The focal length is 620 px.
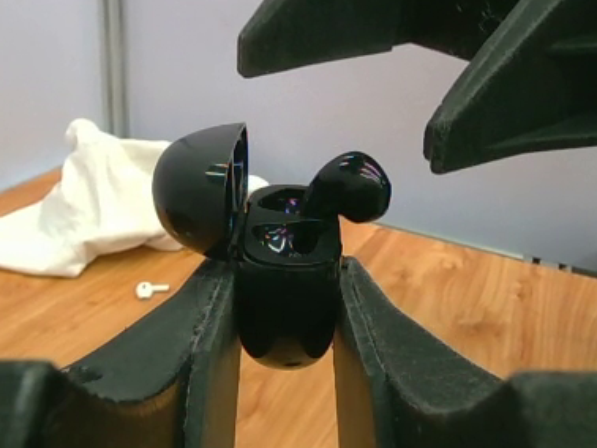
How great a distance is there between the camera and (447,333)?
571mm

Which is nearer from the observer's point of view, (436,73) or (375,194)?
(375,194)

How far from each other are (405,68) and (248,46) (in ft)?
2.076

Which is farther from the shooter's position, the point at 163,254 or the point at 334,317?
the point at 163,254

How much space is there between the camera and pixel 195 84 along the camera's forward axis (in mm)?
901

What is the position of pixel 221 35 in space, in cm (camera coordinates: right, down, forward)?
(-10.8, -26.6, 85.3)

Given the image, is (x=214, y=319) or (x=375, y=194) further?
(x=375, y=194)

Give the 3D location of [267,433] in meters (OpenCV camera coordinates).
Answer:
(-0.022, 0.148, 0.446)

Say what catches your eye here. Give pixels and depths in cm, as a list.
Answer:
- open charging case (283, 291): 11.3 cm
- hinged lid (204, 186): 11.4 cm
- white cloth (90, 215): 62.8 cm

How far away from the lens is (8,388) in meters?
0.034

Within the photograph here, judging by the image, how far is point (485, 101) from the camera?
0.408ft

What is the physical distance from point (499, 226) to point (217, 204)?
2.426ft

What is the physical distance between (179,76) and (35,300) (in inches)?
17.75

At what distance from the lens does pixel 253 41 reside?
170 millimetres

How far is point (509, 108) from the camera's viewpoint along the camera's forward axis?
130mm

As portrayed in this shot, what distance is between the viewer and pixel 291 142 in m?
0.874

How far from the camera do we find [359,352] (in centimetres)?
8.7

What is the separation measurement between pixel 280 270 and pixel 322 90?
2.421 ft
